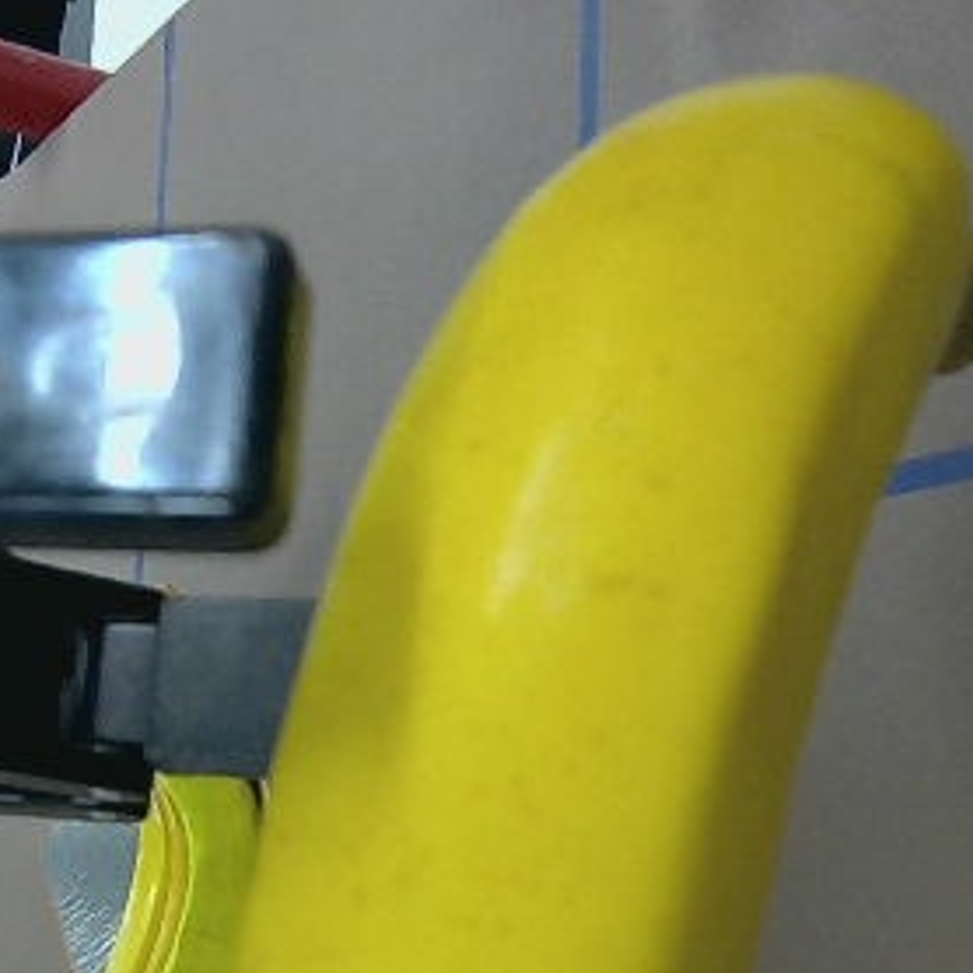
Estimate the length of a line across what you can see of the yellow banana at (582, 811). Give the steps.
Real size ≈ 3.7 cm
Opposite edges: (284, 733), (771, 861)
Size in the image = √((771 − 284)² + (861 − 733)²) = 504 px
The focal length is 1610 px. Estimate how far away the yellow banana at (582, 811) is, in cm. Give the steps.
Distance from the camera = focal length × real size ÷ size in the image = 1610 × 3.7 ÷ 504 = 11.8 cm
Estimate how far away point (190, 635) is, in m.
0.217
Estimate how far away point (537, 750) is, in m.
0.111
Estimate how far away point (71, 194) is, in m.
1.140
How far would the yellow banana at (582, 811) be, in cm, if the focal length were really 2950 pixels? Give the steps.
Distance from the camera = focal length × real size ÷ size in the image = 2950 × 3.7 ÷ 504 = 21.7 cm
